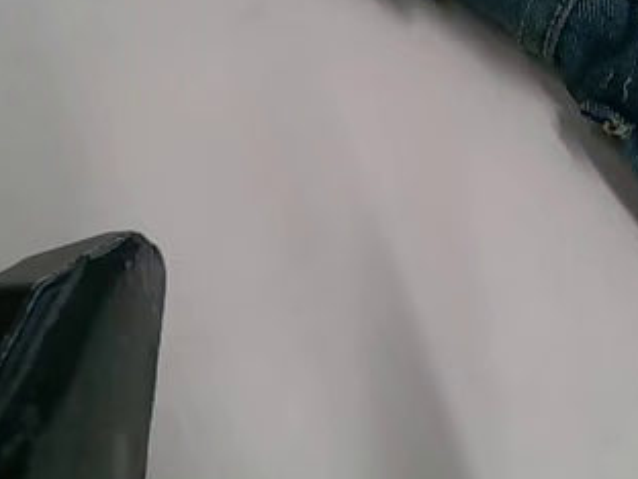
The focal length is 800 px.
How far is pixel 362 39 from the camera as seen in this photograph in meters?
0.202

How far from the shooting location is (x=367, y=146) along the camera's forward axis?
0.613ft

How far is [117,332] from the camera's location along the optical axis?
0.081 meters

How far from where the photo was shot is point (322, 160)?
0.602 ft

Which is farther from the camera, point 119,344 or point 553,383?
point 553,383

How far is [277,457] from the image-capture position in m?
0.150

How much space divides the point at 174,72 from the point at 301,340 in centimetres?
7.4

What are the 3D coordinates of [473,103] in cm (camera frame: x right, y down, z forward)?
(3.8, -3.4, 19.5)

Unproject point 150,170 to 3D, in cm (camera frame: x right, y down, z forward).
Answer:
(-3.7, -1.5, 17.7)

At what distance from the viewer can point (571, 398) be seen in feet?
0.522

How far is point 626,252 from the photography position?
17.8 centimetres

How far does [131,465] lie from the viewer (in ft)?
0.276

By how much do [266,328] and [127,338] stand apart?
0.078 metres

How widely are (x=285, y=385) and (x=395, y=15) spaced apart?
0.104 metres

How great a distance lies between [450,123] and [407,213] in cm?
2.9

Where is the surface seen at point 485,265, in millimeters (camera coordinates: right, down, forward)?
(36, 5, 173)

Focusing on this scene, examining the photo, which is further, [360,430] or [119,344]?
[360,430]

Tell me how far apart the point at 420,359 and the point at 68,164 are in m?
0.086

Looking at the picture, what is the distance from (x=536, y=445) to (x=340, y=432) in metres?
0.038

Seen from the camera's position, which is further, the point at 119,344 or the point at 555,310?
the point at 555,310

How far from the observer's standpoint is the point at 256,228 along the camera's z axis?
0.567ft
